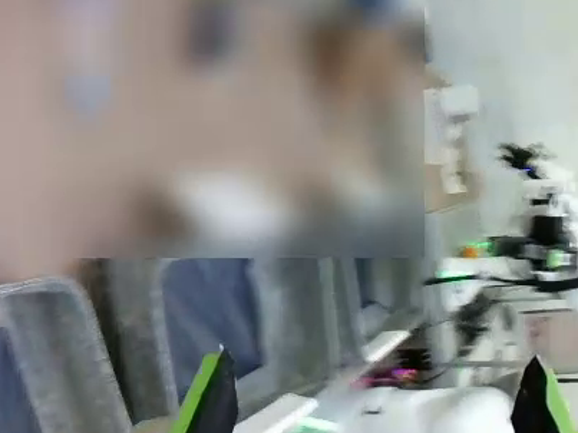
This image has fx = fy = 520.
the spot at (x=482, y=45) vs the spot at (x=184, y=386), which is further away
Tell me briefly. The farther one is the spot at (x=482, y=45).
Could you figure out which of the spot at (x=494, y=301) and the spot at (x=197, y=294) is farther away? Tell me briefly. The more distant is the spot at (x=494, y=301).
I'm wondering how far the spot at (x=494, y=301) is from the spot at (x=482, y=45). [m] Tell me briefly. Roughly 1.717 m in a straight line.
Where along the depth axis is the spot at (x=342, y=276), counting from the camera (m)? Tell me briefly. I'd say 0.697 m.
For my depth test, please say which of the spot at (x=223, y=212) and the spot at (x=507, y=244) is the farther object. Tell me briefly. The spot at (x=507, y=244) is farther.
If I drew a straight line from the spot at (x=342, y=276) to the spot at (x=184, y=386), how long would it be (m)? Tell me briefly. Best guess: 0.263 m.
